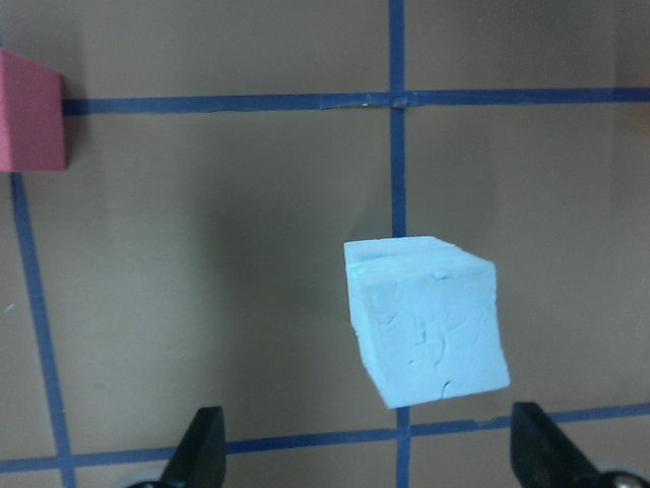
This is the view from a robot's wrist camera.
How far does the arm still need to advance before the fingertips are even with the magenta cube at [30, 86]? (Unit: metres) 0.107 metres
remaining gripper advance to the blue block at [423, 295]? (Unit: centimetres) 5.0 centimetres
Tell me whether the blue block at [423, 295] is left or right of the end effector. right
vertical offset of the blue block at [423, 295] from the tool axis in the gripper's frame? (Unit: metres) 0.030 metres up
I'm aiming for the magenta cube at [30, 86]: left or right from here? left
